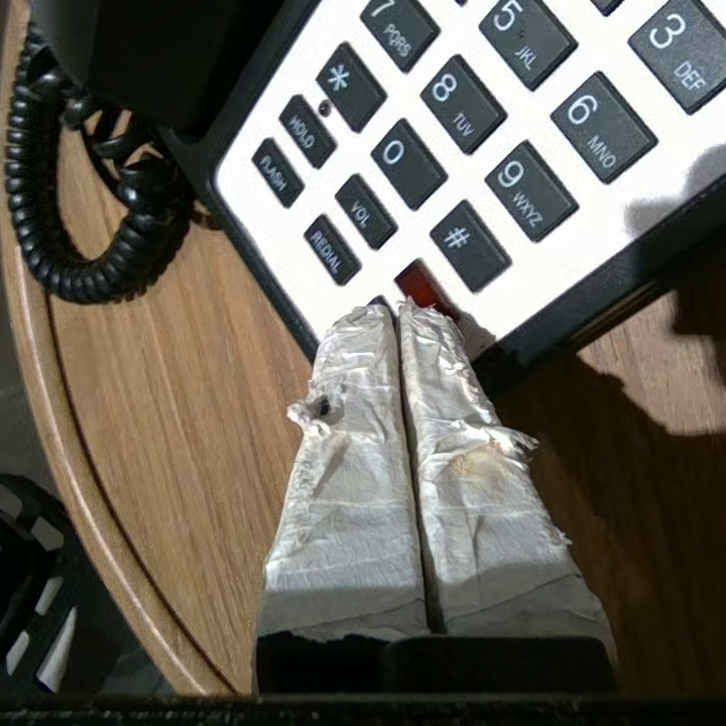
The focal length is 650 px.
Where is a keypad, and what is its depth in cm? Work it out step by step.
Position in the image: (462, 104)
Endpoints: (437, 74), (487, 136)
Span in pixels = sqrt((487 - 437)^2 + (136 - 74)^2) = 80 px
Actual span ≈ 1.4 cm
Depth = focal length * actual span / span in pixels = 650 * 1.4 / 80 = 11.4 cm
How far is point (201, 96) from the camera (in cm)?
14.6
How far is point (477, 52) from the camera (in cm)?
11.2
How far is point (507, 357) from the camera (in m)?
0.123
